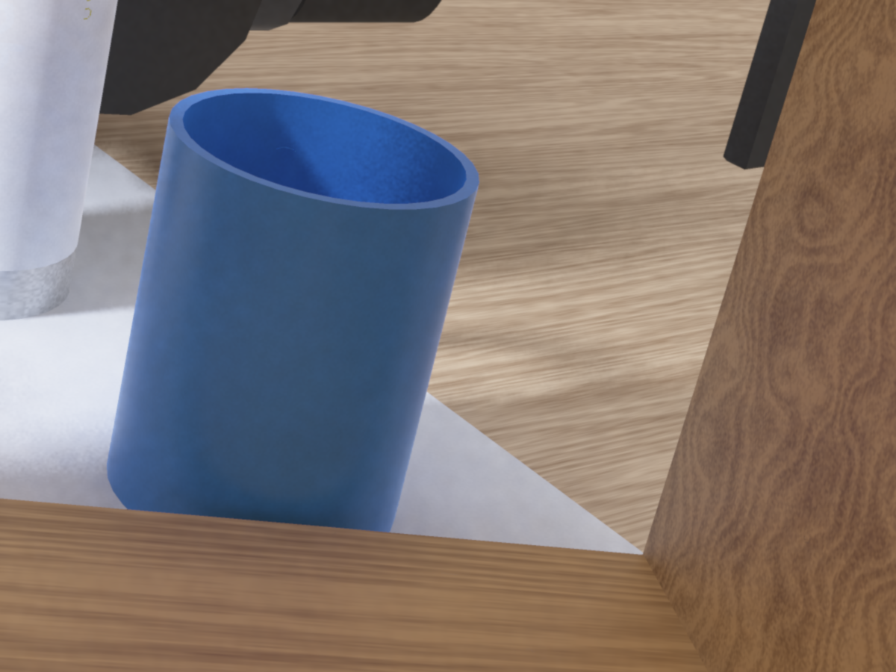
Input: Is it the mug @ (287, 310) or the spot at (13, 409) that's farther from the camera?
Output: the spot at (13, 409)
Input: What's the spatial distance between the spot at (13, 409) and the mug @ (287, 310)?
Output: 10.2 centimetres
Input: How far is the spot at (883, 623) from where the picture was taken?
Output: 35.1 centimetres
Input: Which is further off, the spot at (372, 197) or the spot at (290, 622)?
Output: the spot at (372, 197)
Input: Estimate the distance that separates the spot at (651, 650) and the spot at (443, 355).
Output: 17.2 centimetres
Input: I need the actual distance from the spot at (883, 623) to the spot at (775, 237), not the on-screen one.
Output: 9.5 centimetres
